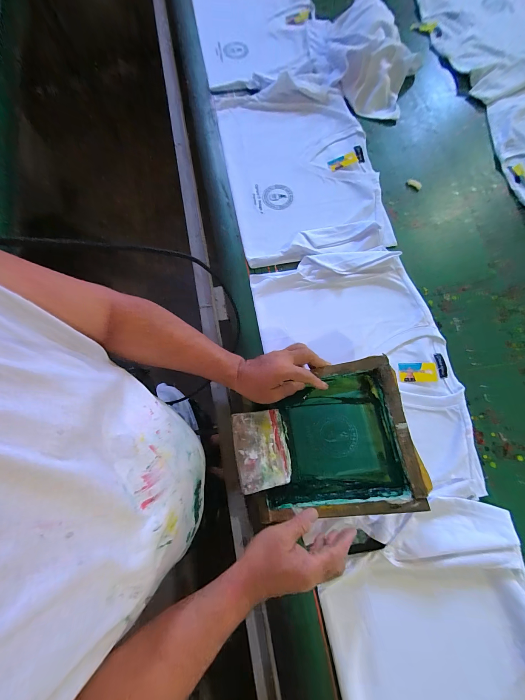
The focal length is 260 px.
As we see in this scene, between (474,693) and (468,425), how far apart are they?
0.415 meters

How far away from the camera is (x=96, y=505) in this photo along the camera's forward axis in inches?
9.58

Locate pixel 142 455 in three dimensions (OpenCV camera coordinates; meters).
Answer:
(-0.143, 0.127, 0.314)

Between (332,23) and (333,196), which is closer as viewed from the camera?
(333,196)

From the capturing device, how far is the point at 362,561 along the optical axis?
0.438 metres

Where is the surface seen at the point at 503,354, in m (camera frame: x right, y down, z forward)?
(0.505, 0.010, 0.550)

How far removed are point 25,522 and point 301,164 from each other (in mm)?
804

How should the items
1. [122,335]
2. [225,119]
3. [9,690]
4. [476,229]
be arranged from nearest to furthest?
[9,690], [122,335], [476,229], [225,119]

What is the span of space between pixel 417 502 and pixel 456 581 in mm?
188

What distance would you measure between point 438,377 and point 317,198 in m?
0.488

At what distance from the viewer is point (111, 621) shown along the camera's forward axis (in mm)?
240

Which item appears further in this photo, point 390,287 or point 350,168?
point 350,168

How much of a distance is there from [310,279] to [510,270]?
45.6 centimetres

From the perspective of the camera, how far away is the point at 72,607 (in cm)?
20.7

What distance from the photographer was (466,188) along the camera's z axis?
64.9cm

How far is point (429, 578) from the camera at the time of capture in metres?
0.441

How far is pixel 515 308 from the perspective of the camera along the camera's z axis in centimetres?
57.4

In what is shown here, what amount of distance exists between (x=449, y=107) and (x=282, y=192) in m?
0.539

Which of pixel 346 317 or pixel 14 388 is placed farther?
pixel 346 317

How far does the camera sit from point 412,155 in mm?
673

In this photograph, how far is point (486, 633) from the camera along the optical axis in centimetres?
42.8

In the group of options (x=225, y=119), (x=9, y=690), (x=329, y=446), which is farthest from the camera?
(x=225, y=119)

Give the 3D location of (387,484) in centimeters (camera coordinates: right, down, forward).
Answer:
(20.7, 22.2, 43.4)
